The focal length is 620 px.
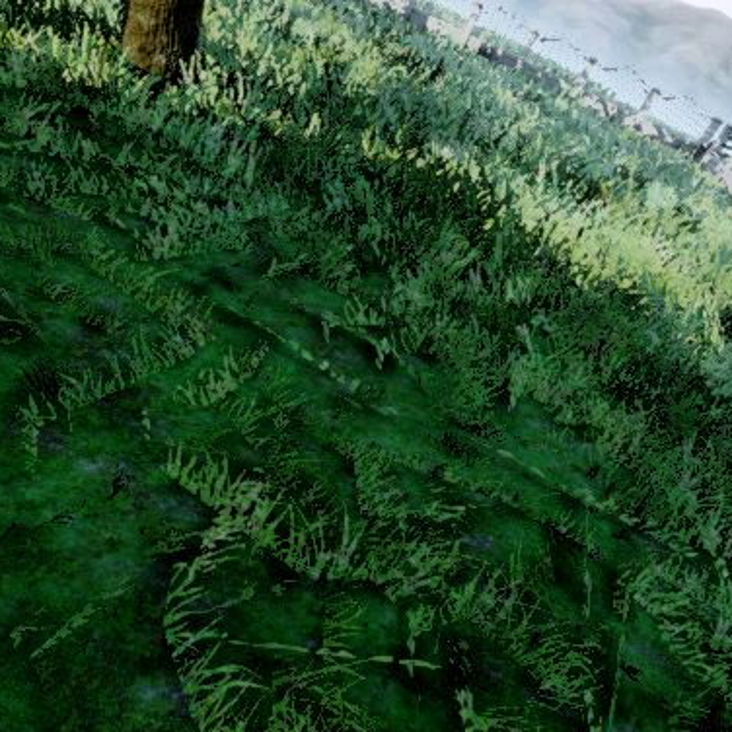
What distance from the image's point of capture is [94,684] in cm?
219

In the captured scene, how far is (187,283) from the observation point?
4894 millimetres

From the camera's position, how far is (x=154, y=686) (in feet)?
8.04

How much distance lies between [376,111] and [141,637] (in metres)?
10.5

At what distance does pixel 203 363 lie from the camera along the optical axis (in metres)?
4.19

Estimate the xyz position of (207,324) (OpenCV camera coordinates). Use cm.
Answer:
(-118, -31, 456)

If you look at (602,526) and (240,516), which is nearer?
(240,516)

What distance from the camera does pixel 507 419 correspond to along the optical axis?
5222mm

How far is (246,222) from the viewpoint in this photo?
620 centimetres

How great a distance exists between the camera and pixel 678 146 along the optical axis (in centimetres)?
3090

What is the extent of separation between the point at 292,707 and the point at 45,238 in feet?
12.0

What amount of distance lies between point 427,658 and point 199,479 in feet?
4.85

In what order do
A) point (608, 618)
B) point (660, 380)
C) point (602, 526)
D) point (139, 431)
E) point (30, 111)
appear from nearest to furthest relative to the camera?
1. point (139, 431)
2. point (608, 618)
3. point (602, 526)
4. point (30, 111)
5. point (660, 380)

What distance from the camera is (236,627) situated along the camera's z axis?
2793 millimetres

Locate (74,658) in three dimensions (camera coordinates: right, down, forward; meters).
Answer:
(-1.16, 1.16, 2.40)

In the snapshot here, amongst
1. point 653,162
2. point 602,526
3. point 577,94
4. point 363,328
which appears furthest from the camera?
point 577,94

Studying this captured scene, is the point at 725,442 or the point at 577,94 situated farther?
the point at 577,94

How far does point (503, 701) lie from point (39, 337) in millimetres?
3305

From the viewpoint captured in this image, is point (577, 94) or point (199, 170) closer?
point (199, 170)

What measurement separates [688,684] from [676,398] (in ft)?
12.9

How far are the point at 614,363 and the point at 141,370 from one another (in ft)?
15.5

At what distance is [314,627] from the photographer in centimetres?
296

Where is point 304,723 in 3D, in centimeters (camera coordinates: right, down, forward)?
(-25, 140, 242)
